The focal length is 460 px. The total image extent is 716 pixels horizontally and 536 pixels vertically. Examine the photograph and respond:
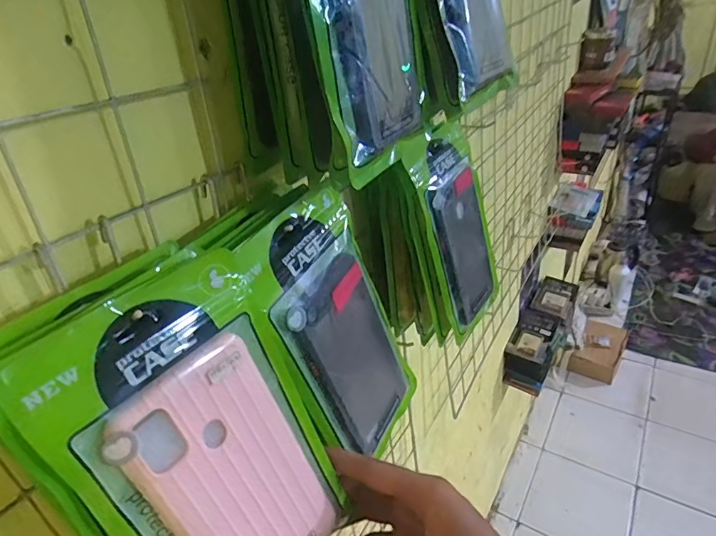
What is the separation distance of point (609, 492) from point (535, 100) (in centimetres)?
131.1

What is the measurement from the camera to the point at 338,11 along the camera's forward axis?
0.774ft

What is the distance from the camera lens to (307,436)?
28.5 cm

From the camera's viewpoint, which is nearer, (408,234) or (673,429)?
(408,234)

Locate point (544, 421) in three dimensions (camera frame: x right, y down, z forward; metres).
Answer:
(0.693, 0.574, 1.700)

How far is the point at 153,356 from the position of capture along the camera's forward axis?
21.1cm

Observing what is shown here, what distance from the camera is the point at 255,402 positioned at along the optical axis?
0.817 ft

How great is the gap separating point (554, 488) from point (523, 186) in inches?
43.56

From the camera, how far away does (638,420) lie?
68.29 inches

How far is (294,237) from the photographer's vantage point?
28.9 centimetres

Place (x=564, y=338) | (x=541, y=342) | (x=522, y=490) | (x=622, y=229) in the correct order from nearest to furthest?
1. (x=541, y=342)
2. (x=564, y=338)
3. (x=522, y=490)
4. (x=622, y=229)

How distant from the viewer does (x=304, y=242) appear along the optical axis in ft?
0.966

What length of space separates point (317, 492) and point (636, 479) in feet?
5.480

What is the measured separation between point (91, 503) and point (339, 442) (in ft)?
0.536

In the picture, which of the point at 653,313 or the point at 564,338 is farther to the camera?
the point at 653,313

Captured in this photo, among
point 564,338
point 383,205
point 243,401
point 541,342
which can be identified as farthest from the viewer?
point 564,338

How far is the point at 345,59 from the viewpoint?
0.248m

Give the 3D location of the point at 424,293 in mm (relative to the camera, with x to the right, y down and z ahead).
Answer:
(69, 26, 472)

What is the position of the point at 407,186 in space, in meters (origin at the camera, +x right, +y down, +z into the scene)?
(0.044, -0.072, 0.406)

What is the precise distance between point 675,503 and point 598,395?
44.0 centimetres

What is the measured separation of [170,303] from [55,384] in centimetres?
5.8

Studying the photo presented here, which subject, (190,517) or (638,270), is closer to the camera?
(190,517)

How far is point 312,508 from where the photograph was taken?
0.280 meters
